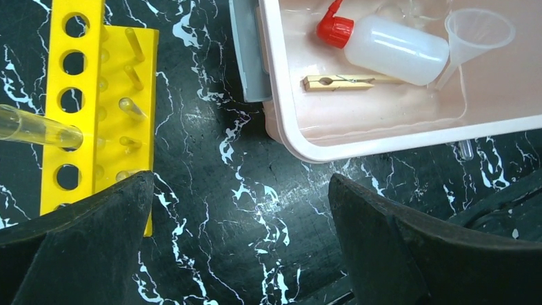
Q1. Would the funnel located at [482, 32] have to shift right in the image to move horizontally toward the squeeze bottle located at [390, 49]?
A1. No

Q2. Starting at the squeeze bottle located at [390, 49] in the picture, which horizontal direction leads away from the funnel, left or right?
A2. Left

